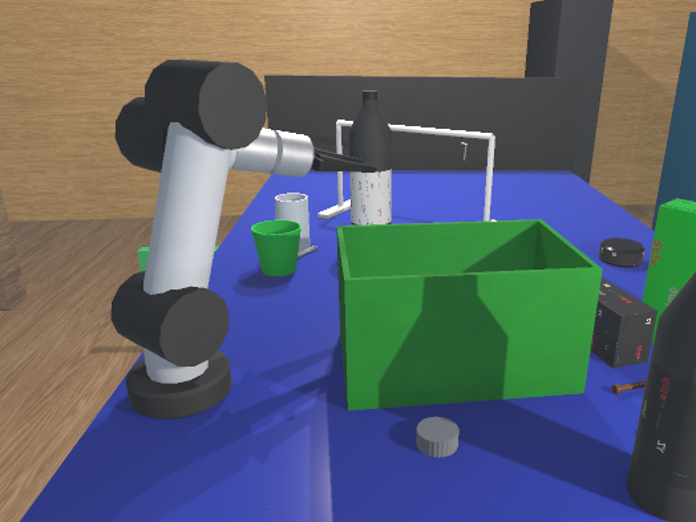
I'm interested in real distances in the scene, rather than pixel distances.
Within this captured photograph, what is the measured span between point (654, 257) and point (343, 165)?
465 millimetres

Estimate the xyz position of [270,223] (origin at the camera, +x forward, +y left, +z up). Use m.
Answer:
(1.161, 0.146, 0.071)

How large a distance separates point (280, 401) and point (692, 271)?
0.57m

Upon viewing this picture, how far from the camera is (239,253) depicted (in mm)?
1248

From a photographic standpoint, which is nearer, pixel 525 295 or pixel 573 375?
pixel 525 295

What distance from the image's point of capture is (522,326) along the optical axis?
69.1 cm

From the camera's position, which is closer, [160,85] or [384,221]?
[160,85]

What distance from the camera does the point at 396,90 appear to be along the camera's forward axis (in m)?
1.88

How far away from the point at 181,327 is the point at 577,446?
0.46m

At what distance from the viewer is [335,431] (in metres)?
0.68

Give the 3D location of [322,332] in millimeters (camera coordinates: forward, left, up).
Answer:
(908, 38, -109)

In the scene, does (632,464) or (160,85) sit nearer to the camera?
(632,464)

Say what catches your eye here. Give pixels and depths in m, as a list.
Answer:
- box [622, 327]: 0.761 m
- cup [276, 246]: 1.093 m
- cap [437, 437]: 0.630 m
- bottle [695, 376]: 0.476 m

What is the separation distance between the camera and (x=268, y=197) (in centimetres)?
166.3

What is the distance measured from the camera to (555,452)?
62.9cm

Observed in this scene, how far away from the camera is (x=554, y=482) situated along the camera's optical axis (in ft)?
1.92

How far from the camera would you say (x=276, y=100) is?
191.0 centimetres

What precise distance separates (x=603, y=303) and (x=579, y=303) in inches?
5.18
